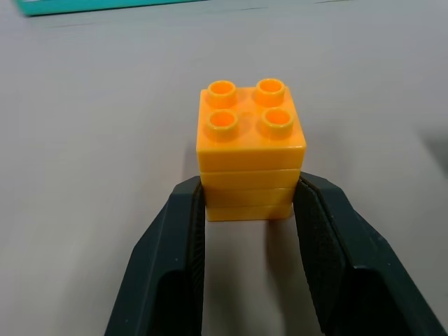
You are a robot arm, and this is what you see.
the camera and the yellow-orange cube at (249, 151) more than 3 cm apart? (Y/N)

Y

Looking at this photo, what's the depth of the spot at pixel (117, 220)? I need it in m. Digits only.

0.097

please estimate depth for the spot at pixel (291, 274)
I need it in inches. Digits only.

3.4

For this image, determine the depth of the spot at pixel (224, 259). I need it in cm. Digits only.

8.9

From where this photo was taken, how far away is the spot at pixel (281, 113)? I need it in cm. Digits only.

8.3

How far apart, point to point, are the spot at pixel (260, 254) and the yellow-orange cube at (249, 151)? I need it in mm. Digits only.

35

